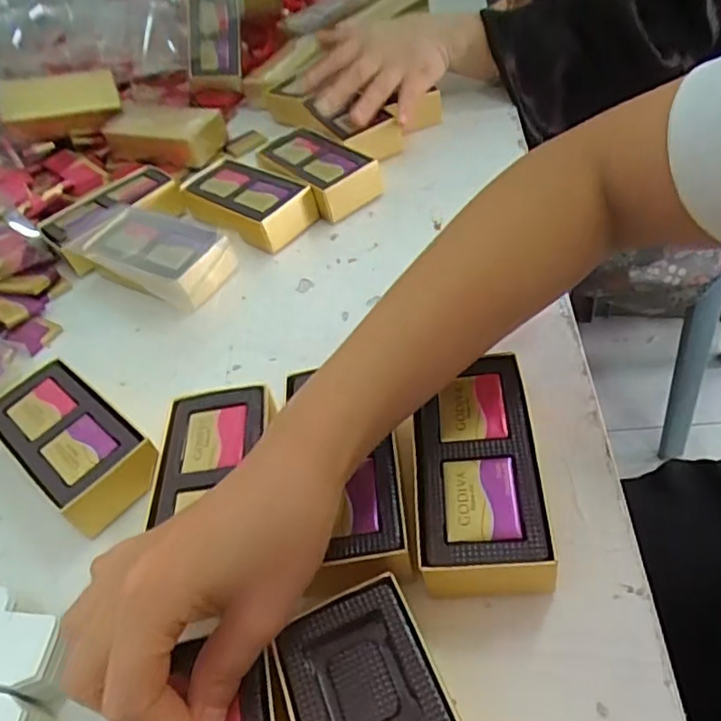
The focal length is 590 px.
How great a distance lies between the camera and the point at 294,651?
23.1 centimetres

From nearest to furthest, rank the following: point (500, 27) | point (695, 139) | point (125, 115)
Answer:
1. point (695, 139)
2. point (500, 27)
3. point (125, 115)

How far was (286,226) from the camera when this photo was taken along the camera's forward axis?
460 millimetres

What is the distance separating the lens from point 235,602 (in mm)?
205

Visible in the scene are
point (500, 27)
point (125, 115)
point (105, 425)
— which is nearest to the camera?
point (105, 425)

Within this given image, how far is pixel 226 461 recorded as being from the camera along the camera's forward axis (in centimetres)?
30.3

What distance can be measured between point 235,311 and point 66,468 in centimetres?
16.0

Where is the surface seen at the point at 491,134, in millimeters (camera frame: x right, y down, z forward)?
(118, -204, 534)

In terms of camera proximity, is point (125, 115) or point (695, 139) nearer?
point (695, 139)

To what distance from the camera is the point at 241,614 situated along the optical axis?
0.206 metres

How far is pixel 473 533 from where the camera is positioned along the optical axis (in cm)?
25.0

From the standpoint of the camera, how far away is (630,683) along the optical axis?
22.9 cm

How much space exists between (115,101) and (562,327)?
54.5 cm

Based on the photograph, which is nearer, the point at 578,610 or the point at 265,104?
the point at 578,610

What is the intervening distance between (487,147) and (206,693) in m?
0.465

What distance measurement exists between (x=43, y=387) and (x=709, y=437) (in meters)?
1.129

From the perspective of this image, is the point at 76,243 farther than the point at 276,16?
No

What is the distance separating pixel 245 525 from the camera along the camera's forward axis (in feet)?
0.686

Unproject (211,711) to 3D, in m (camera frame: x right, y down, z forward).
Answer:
(-0.054, 0.128, 0.216)

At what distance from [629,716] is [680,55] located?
57.6 cm

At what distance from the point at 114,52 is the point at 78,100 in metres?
0.107

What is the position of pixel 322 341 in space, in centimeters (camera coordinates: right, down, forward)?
(-2.6, -1.2, 39.8)

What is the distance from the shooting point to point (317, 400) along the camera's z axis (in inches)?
9.82
